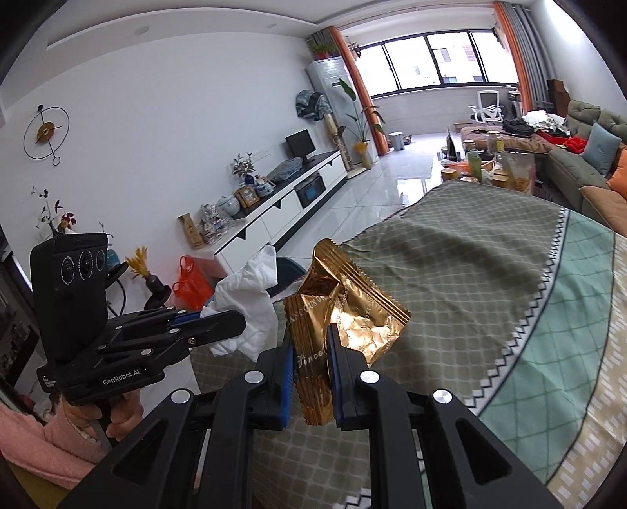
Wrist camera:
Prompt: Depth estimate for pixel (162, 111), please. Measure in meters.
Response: Maybe 1.22 m.

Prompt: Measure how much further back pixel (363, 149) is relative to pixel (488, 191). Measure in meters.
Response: I'd say 2.43 m.

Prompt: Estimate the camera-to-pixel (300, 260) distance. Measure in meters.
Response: 1.62 m.

